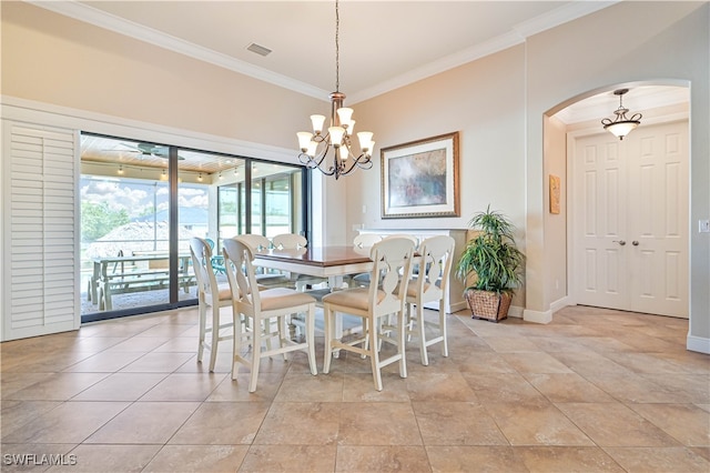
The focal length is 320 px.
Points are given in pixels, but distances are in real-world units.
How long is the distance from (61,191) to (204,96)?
6.41ft

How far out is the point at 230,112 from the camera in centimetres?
447

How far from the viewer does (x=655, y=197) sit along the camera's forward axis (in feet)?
13.0

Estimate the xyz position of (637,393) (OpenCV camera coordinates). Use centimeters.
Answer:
(177, 99, 203)

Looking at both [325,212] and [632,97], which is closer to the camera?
[632,97]

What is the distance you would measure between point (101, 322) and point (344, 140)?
3.36 meters

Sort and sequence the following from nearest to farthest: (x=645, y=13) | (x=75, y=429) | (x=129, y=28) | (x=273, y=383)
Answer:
(x=75, y=429) → (x=273, y=383) → (x=645, y=13) → (x=129, y=28)

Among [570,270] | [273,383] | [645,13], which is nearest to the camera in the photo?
[273,383]

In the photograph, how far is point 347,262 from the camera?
230cm

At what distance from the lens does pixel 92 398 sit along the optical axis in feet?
6.59

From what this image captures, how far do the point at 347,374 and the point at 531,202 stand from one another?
277 cm

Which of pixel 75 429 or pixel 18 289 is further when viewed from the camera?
pixel 18 289

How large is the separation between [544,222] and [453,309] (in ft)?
4.72

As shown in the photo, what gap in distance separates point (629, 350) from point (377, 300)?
2.32 metres

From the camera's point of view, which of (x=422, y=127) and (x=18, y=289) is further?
(x=422, y=127)

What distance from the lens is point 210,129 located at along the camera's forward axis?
4.28 metres

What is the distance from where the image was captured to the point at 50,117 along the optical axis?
320 cm

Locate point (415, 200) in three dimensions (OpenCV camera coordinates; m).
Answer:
(0.89, -0.53, 4.77)

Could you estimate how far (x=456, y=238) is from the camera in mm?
4016

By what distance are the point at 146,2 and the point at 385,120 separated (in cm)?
326

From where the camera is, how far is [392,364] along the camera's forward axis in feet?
8.31

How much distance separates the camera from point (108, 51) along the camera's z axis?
349 centimetres

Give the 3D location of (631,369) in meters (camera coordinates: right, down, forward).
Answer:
(2.04, 0.98, 2.38)
